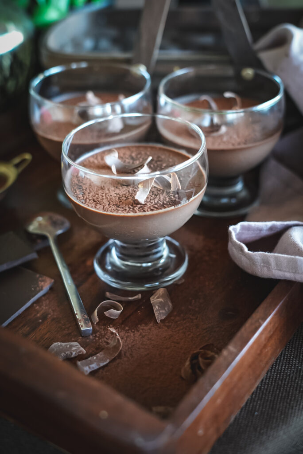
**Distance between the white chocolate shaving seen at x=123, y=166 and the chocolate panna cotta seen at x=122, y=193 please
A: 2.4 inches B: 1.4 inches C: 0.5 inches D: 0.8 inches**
B

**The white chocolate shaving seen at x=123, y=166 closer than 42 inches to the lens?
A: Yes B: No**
A

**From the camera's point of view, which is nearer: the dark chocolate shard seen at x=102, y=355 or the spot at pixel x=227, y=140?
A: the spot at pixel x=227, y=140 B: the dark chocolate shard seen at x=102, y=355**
B

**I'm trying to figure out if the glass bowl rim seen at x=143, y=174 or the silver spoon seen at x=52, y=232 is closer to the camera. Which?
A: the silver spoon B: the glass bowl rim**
B

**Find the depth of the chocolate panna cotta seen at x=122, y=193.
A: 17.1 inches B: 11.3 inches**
A

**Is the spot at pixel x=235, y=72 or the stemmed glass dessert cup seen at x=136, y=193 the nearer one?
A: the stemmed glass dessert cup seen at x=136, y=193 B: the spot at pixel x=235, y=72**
A

